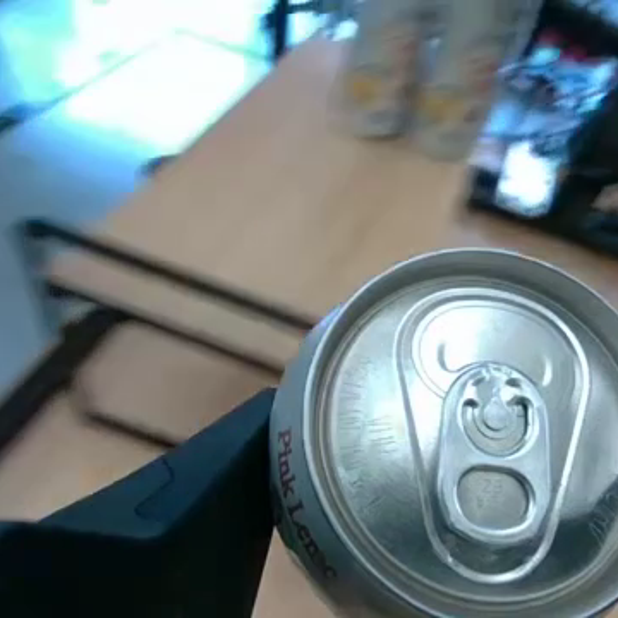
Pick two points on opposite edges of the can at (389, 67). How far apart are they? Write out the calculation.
Physical size ≈ 5.3 cm
Edges: (346, 63), (417, 71)
Size in the image = √((417 − 346)² + (71 − 63)²) = 71 px
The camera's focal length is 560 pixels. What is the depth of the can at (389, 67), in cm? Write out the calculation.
Depth = focal length × physical size / size in the image = 560 × 5.3 / 71 = 41.8 cm
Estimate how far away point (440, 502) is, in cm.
7.4
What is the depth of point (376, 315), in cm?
8.6
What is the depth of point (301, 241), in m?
0.347
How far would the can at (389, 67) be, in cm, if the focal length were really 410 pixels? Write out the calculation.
Depth = focal length × physical size / size in the image = 410 × 5.3 / 71 = 30.6 cm
